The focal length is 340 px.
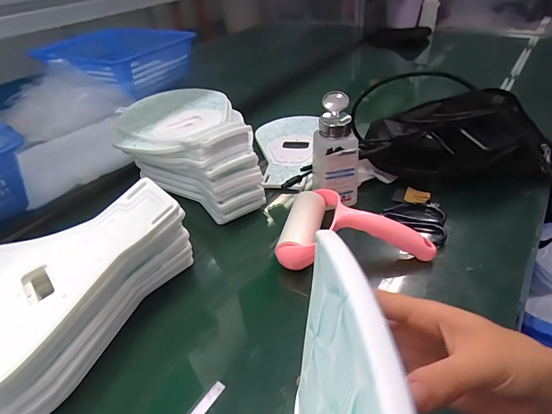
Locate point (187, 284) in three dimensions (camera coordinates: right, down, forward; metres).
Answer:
(-0.118, 0.102, 0.454)

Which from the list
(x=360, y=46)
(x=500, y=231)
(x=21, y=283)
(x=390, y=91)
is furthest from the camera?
(x=390, y=91)

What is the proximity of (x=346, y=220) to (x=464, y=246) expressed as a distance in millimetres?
157

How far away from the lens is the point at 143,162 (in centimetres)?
53.8

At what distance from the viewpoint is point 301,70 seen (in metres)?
1.301

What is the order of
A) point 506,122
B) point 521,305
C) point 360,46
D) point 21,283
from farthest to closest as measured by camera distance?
point 360,46, point 506,122, point 521,305, point 21,283

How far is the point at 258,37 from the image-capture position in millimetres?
1283

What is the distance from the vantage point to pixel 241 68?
58.23 inches

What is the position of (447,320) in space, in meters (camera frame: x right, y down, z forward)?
(0.102, 0.068, 0.204)

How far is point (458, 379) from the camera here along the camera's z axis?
0.169 meters

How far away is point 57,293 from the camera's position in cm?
29.9

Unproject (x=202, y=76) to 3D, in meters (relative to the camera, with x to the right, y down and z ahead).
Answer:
(-0.342, -0.607, 1.590)

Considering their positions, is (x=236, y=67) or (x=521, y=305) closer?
(x=521, y=305)

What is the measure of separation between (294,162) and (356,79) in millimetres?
908

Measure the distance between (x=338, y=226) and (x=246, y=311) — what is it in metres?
0.758

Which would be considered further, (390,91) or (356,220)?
(390,91)

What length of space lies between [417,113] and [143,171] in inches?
17.99

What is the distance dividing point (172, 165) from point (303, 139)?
0.261m

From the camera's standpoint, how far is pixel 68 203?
57.6cm

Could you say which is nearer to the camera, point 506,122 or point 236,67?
point 506,122

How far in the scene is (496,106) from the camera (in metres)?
0.484

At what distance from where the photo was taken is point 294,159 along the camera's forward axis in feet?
1.944

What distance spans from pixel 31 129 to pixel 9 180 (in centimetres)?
28.6
